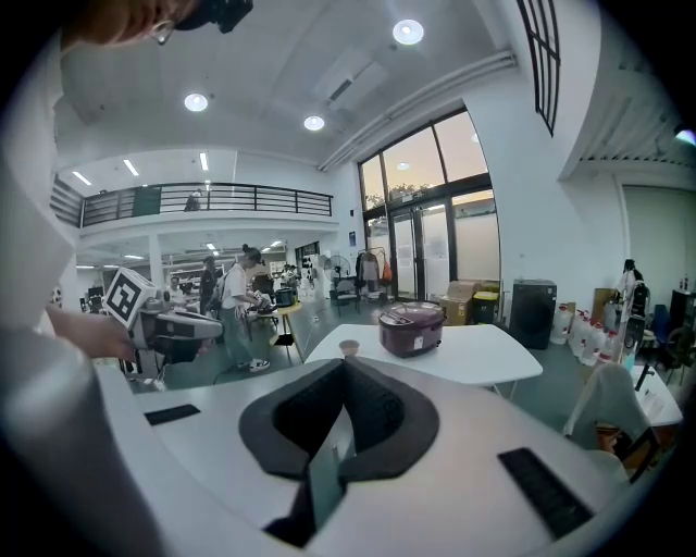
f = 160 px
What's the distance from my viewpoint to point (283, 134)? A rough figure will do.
approximately 3.6 m
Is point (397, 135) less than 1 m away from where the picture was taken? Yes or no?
no
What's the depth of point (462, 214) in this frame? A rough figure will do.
approximately 2.8 m
